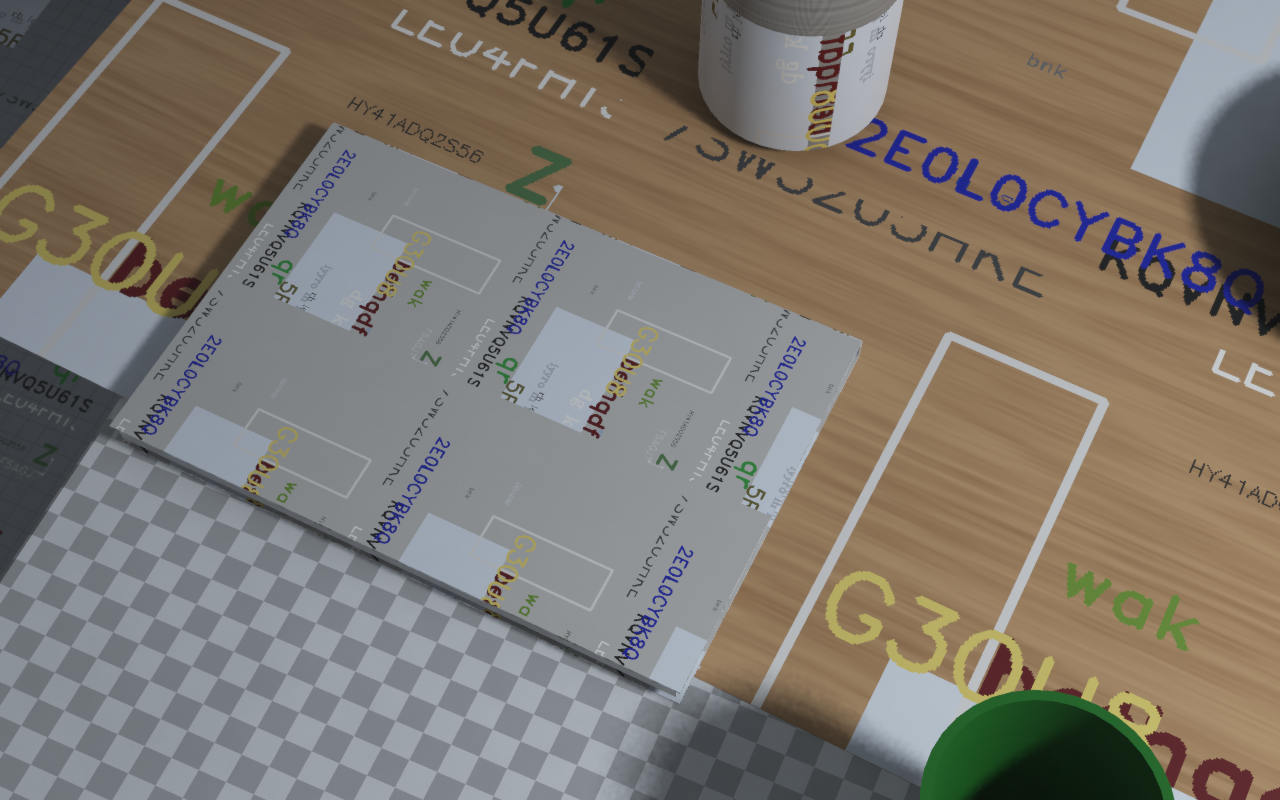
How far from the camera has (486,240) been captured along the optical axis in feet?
2.261

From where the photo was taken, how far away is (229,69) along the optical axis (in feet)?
2.434

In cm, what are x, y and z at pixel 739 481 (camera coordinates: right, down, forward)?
(3.4, 2.7, 64.0)

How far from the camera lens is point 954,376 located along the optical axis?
67.4cm

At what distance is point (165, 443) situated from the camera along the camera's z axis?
64.5 centimetres

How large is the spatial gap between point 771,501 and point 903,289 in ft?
0.350

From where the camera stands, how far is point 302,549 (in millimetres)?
637

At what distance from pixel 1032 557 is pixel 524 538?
17.0 centimetres

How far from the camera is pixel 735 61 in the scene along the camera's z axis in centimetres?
68.8

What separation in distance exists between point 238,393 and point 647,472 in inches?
5.68

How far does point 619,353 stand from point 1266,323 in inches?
9.24

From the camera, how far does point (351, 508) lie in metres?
0.633

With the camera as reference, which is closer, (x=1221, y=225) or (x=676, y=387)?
(x=676, y=387)

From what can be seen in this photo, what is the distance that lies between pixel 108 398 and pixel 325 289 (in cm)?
86.4

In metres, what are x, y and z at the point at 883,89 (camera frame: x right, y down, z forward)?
(0.092, -0.117, 0.718)

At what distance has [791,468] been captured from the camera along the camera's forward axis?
0.643 meters

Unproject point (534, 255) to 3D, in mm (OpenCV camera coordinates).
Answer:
(-38, -52, 686)

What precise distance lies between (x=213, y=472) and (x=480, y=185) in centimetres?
14.7

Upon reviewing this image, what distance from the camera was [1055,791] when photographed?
561 millimetres

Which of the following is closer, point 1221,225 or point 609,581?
point 609,581
